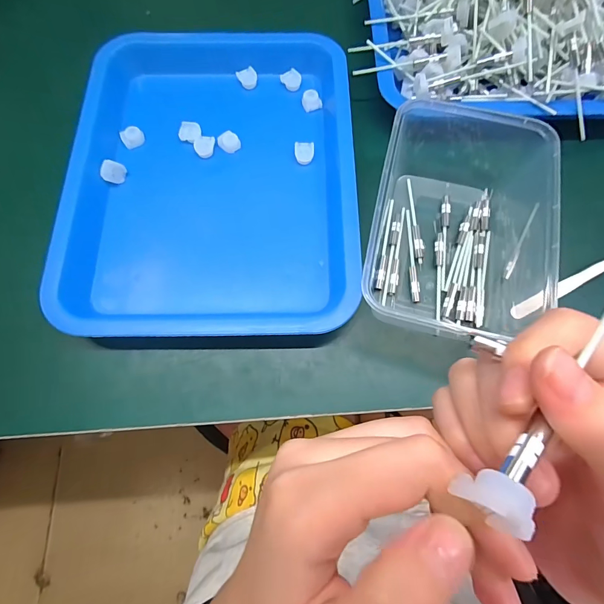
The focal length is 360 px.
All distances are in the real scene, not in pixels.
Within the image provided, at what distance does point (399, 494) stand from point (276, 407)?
0.157m

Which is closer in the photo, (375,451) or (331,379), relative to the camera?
(375,451)

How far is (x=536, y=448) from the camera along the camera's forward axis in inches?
3.76

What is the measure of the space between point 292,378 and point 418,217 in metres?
0.167

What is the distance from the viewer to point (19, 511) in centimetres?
89.8

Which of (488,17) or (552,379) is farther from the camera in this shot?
(488,17)

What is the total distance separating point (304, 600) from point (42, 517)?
110.2 centimetres

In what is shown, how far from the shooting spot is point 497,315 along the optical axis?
0.265 m

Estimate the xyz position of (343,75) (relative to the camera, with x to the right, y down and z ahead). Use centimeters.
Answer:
(3.7, -19.9, 31.2)

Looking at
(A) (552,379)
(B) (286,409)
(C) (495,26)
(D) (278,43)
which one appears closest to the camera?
(A) (552,379)

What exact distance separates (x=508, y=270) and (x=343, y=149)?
16.2 centimetres

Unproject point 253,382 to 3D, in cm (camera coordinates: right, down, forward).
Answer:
(-3.5, 5.7, 25.3)

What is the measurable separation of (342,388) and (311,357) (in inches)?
1.21

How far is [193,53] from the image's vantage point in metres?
0.334

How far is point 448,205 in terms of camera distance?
0.967 feet

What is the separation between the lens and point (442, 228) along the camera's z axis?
0.289 meters

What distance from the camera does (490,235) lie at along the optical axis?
28.9 cm

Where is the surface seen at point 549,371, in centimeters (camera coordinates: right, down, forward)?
(6.4, 1.8, 9.1)

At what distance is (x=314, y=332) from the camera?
237 millimetres

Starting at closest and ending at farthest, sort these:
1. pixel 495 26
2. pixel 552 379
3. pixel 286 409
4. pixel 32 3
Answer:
pixel 552 379
pixel 286 409
pixel 495 26
pixel 32 3

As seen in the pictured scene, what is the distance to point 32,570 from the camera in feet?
2.740

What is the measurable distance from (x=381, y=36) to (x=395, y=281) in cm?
24.1

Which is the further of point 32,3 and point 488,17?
point 32,3
